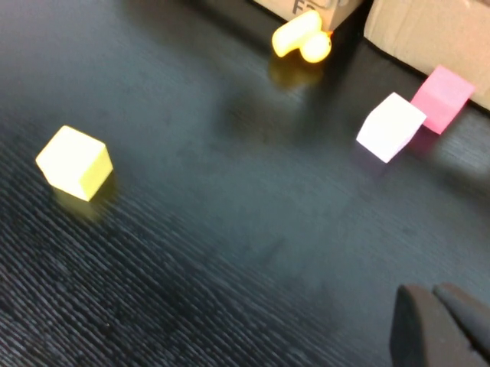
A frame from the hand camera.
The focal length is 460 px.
The span of the yellow cube near 73,162 from edge to edge is 4.9 centimeters.
In this image, the depth of the yellow cube near 73,162 is roughly 33.4 centimeters.
